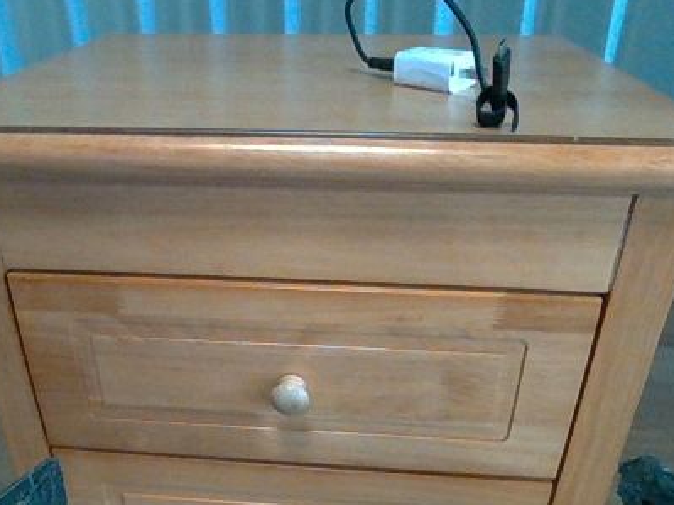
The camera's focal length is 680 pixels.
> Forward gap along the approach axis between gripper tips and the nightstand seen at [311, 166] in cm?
About 28.4 cm.
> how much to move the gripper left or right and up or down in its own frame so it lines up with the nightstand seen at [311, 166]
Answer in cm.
0.9 cm to the right / 3.8 cm down.
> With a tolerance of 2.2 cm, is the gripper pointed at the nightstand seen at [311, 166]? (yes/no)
No.
